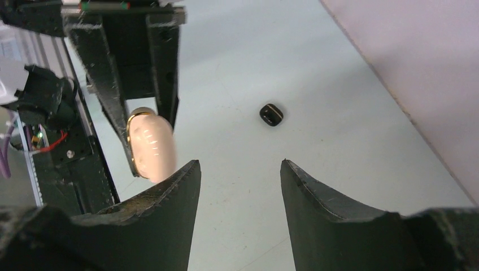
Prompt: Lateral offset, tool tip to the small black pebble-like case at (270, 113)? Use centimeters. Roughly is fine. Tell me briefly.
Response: Estimate: 7 cm right.

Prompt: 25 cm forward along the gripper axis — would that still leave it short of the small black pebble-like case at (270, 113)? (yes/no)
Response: yes

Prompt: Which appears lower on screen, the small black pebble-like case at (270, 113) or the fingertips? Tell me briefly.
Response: In the photo, the fingertips appear lower than the small black pebble-like case at (270, 113).

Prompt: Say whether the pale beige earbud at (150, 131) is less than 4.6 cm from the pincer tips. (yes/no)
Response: no

